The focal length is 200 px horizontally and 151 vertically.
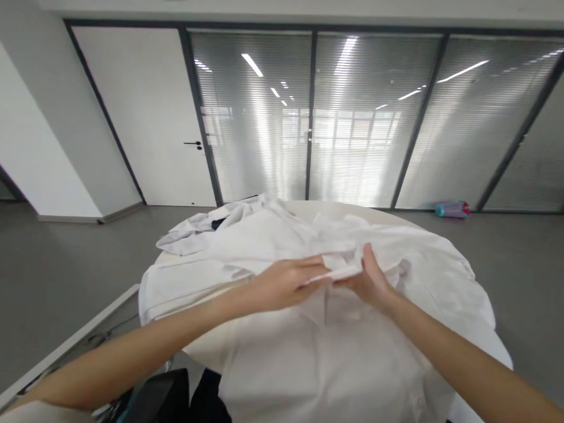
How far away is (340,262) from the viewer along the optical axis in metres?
0.356

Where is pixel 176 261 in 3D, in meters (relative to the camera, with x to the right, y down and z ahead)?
(-0.247, 0.157, 0.523)

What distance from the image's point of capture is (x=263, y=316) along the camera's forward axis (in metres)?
0.354

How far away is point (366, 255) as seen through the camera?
0.345 meters

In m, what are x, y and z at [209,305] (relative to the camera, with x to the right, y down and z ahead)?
(-0.090, 0.157, 0.277)

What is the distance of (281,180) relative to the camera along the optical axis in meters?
5.631

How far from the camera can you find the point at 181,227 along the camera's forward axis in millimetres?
701

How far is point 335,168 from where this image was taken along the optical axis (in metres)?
4.896

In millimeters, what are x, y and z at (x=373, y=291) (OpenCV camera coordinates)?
(150, 173, 326)

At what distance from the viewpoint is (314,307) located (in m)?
0.356

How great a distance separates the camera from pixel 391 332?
31.5 cm

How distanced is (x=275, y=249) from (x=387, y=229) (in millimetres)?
406

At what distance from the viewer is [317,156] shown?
15.838 ft
